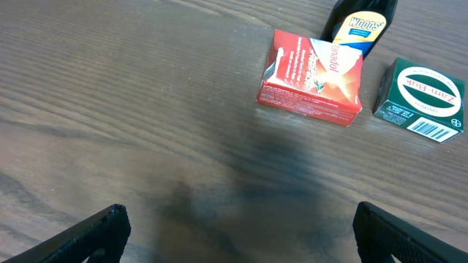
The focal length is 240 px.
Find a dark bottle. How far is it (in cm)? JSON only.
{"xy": [361, 17], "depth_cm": 20.1}
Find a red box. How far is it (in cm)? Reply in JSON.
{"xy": [311, 79], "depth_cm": 20.0}
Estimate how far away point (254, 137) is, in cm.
20.6
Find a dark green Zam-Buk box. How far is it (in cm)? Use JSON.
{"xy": [420, 101], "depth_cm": 20.6}
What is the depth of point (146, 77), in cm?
23.0
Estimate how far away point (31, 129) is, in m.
0.196
